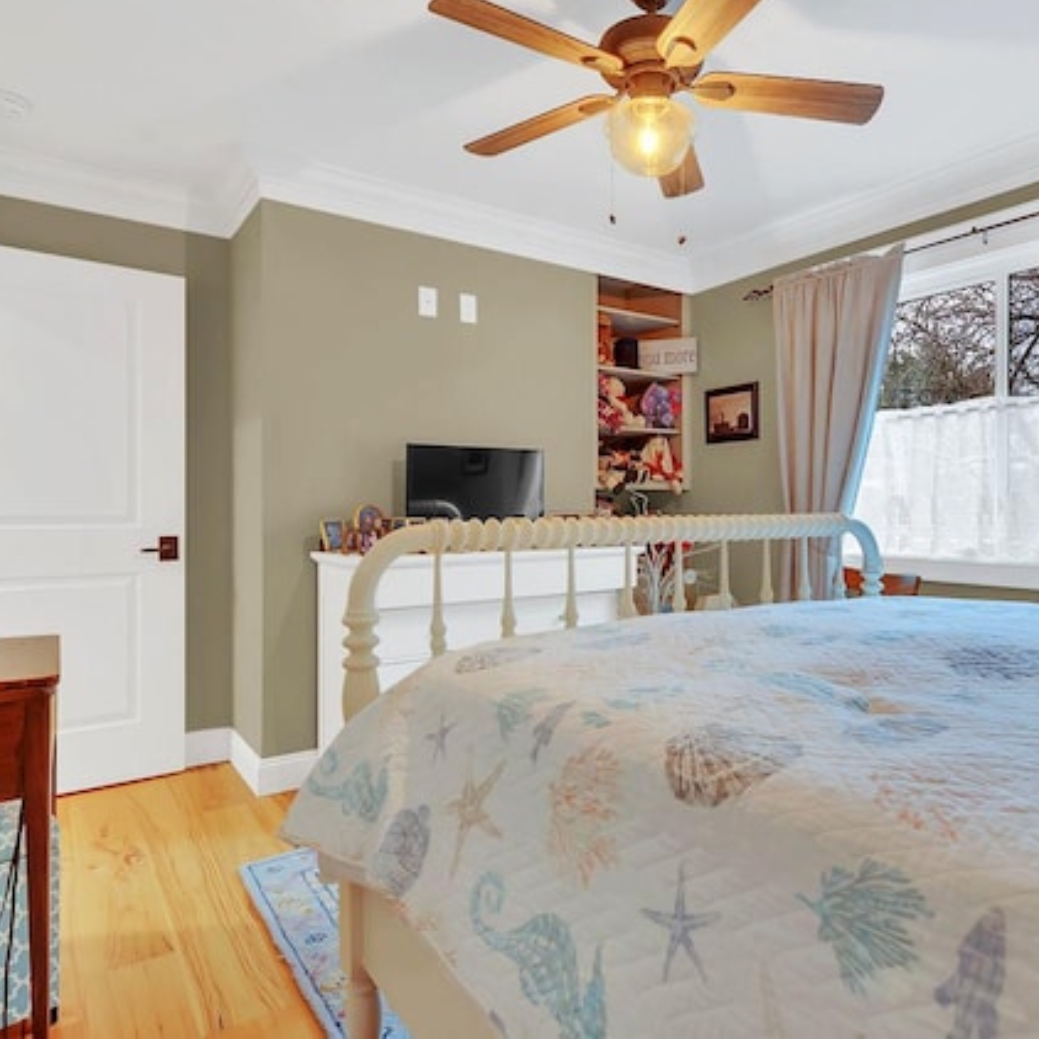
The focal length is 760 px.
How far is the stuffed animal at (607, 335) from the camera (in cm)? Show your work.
Edges: (605, 313), (605, 366)
Real size ≈ 28.1 cm
Size in pixels = 366 - 313 = 53 px
Distance from the camera = focal length × real size / size in pixels = 760 × 28.1 / 53 = 402.9 cm
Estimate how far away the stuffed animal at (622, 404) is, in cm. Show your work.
Edges: (616, 376), (616, 433)
Real size ≈ 30.2 cm
Size in pixels = 433 - 376 = 57 px
Distance from the camera = focal length × real size / size in pixels = 760 × 30.2 / 57 = 402.7 cm
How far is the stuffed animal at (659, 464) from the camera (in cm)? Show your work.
Edges: (662, 435), (662, 489)
Real size ≈ 29.9 cm
Size in pixels = 489 - 435 = 54 px
Distance from the camera = focal length × real size / size in pixels = 760 × 29.9 / 54 = 420.8 cm
